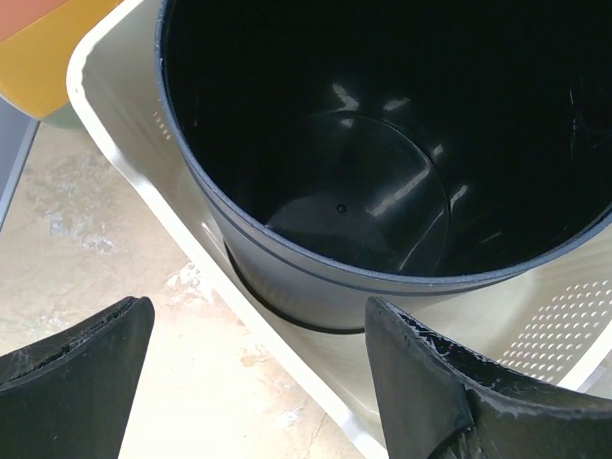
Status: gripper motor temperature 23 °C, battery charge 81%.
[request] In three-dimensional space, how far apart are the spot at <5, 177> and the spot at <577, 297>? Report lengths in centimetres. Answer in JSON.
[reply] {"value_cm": 56.7}
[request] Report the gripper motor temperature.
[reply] The gripper motor temperature is 23 °C.
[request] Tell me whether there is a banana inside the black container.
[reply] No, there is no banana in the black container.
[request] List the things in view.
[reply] Black round container, white perforated basket, dark gripper fingers, orange and yellow object, worn floor or tabletop.
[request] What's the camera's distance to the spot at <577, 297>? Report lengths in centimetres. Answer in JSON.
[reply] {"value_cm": 35.4}
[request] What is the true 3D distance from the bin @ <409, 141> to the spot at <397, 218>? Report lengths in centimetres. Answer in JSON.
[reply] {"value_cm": 8.0}
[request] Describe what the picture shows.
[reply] A round, empty-looking black container sits in a white plastic basket with perforated sides on a worn, pale surface, with dark gripper fingers at the bottom of the view.
